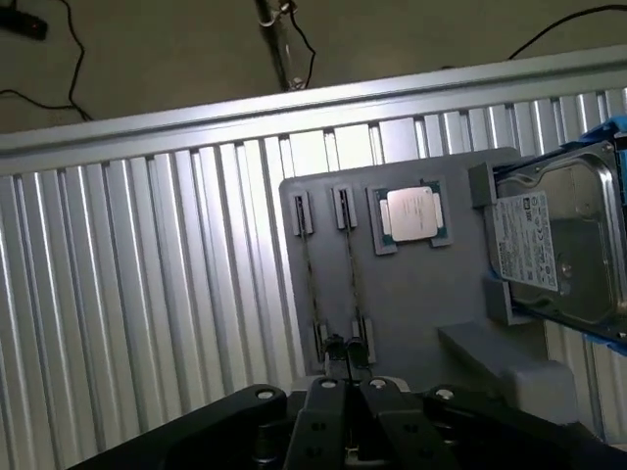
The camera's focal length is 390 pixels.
Checking: how far is the hard drive at 560,245 from the silver-topped processor chip at 412,212? Roughly is fine.
12 centimeters
Depth estimate for the grey holder tray at 411,313, please. Roughly is fine.
33 centimeters
Please report the distance between the lens and the silver-topped processor chip at 412,212. Roughly is fine.
32 centimeters
